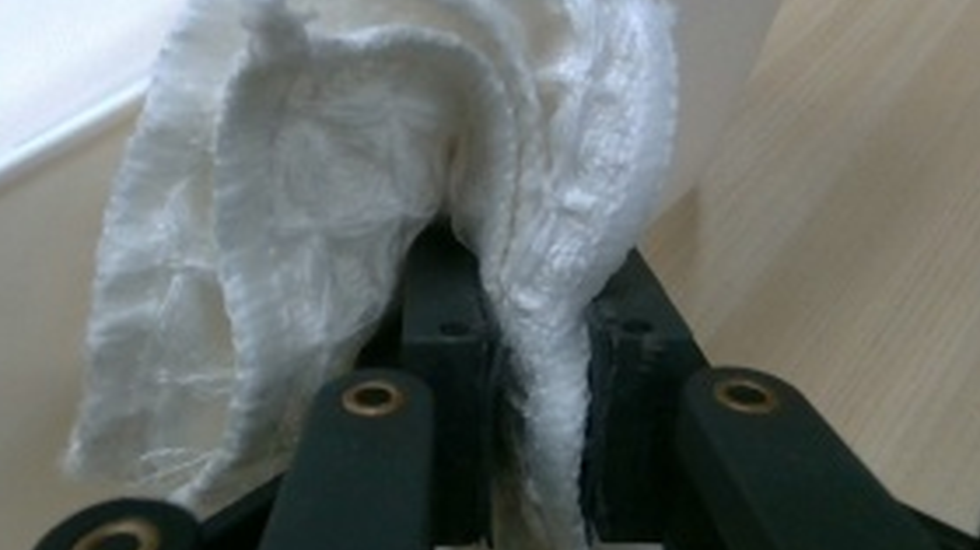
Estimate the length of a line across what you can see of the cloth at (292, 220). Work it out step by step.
Real size ≈ 6.1 cm
Endpoints: (103, 220), (645, 220)
Apparent size = 645 - 103 = 542 px
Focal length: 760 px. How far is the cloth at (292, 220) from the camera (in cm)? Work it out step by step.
Distance = focal length · real size / apparent size = 760 · 6.1 / 542 = 8.6 cm
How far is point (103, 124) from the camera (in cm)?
8.1
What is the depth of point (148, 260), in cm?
8.8
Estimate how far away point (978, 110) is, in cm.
23.8
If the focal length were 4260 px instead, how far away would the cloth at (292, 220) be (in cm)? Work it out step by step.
Distance = focal length · real size / apparent size = 4260 · 6.1 / 542 = 47.9 cm
